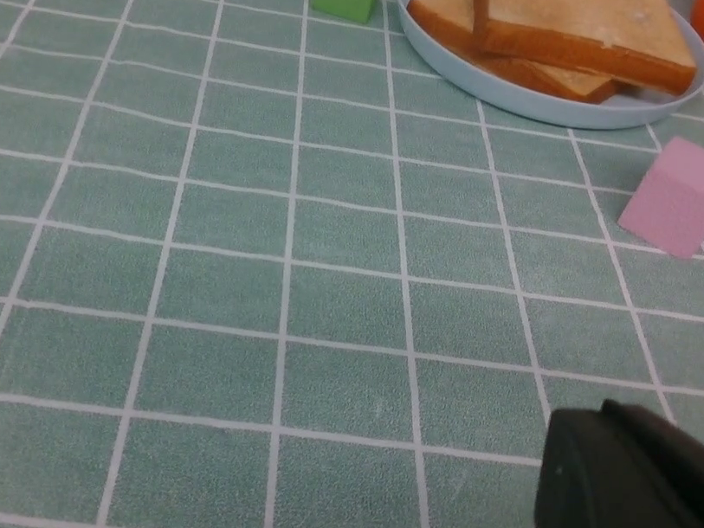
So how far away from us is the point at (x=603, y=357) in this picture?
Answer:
0.298 m
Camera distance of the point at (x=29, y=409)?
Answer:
0.228 m
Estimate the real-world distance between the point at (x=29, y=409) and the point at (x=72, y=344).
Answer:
0.027 m
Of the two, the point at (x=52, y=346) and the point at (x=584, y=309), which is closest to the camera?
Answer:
The point at (x=52, y=346)
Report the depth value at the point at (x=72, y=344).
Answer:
0.248 m
